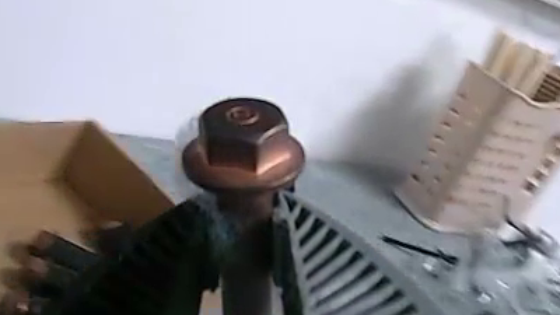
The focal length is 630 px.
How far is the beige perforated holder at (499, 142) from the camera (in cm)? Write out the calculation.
Physical size ~ 18.8 cm
Opposite edges: (451, 230), (548, 63)
Apparent size = sqrt((548 - 451)**2 + (230 - 63)**2) = 193 px
Depth = focal length * physical size / apparent size = 630 * 18.8 / 193 = 61.4 cm
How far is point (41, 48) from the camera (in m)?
0.471
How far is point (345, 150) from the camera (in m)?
0.671
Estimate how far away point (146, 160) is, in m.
0.511
